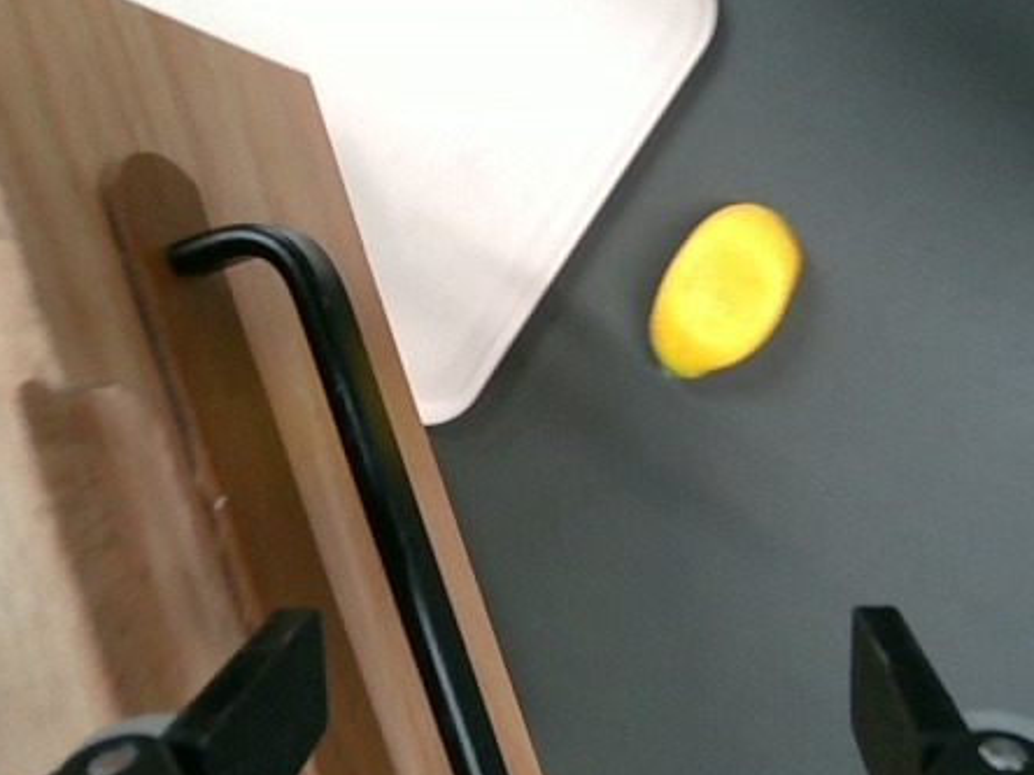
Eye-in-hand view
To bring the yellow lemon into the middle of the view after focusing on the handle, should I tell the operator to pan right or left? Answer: Right
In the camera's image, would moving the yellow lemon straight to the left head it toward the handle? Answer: Yes
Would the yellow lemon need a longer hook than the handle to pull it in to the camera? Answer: Yes
